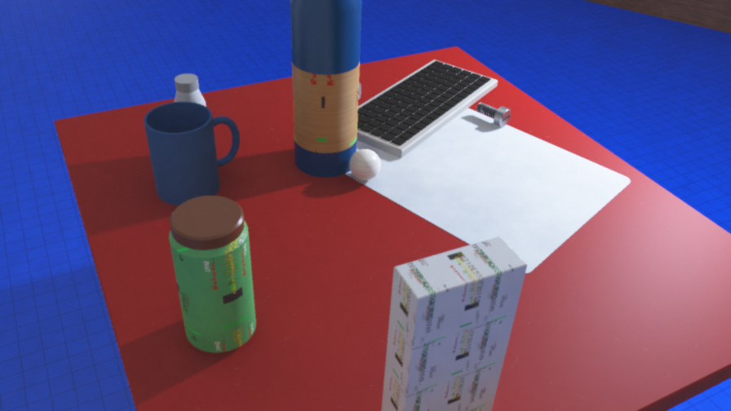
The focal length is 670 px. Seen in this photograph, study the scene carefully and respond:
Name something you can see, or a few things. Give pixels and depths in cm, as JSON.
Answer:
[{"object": "bolt", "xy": [497, 115], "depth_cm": 104.1}, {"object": "jar", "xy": [213, 272], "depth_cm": 60.0}, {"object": "keyboard", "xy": [418, 106], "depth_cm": 106.5}, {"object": "mug", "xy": [186, 152], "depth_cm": 81.5}]

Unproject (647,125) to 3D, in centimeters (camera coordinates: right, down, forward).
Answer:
(111.1, -31.4, 263.5)

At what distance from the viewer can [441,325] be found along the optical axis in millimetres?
508

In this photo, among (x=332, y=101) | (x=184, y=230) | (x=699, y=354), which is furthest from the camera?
(x=332, y=101)

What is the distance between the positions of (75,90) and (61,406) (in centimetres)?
157.1

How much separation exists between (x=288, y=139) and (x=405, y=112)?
190mm

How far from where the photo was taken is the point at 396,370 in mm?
551

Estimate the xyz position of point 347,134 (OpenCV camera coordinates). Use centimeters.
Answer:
(-2.4, -9.5, 89.9)

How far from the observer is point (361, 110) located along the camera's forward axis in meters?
1.05

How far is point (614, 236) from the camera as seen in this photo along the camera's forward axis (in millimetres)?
847

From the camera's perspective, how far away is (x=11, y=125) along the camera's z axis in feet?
8.02

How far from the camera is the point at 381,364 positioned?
667 millimetres

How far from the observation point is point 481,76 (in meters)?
1.17

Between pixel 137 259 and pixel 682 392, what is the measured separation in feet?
1.98

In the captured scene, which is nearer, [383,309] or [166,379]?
[166,379]

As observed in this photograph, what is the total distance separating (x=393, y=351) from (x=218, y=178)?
0.43 m

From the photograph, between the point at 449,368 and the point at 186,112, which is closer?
the point at 449,368

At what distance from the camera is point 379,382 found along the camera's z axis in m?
0.65
